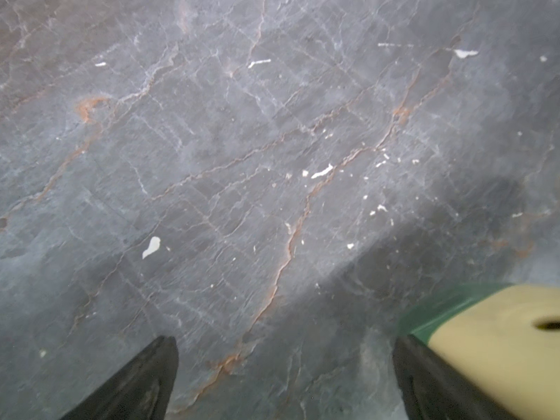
i need the depth for the point at (99, 124)
Measure in meters. Digits only.
0.132
i need the depth for the point at (142, 88)
Measure in meters. Digits only.
0.137
Figure out whether the point at (529, 152) or the point at (342, 298) is nearer the camera.
point at (342, 298)
Need depth of the point at (373, 343) from the camera. Measure in meters. Digits only.
0.119
The point at (60, 78) — depth (meters)? Digits only.
0.135
how far is the point at (373, 343) from the point at (60, 78) in real life
Measure in meters. Digits only.
0.219
Please tell me the depth of the point at (194, 240) as seen from the camera. Measure in meters. Digits only.
0.124
